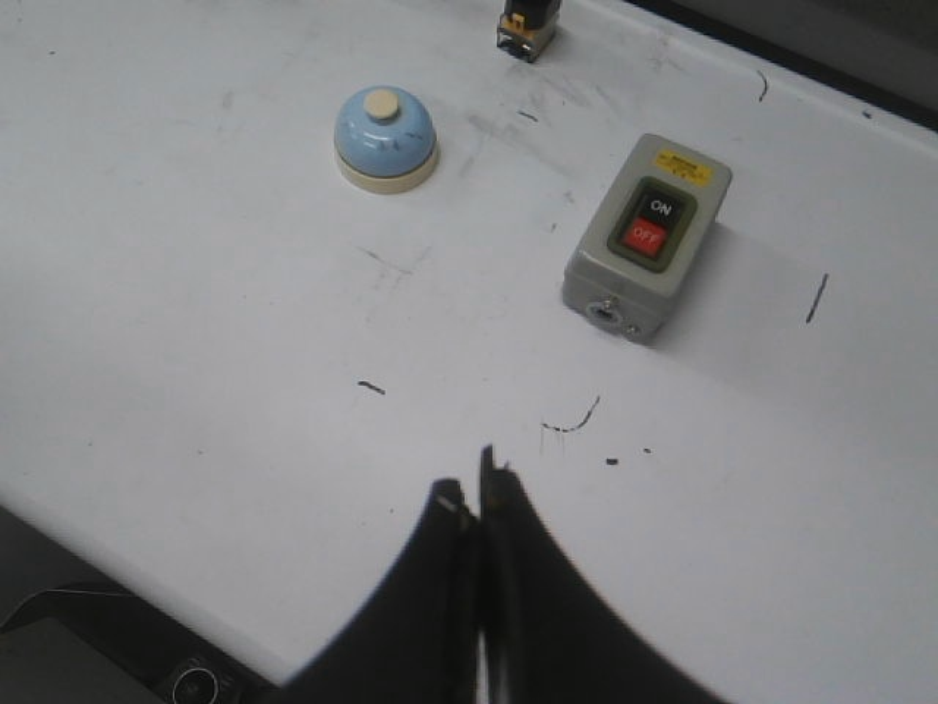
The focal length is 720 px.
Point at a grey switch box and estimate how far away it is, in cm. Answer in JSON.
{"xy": [633, 257], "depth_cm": 36.0}
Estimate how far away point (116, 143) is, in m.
0.438
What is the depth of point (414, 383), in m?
0.382
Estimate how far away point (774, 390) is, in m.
0.393
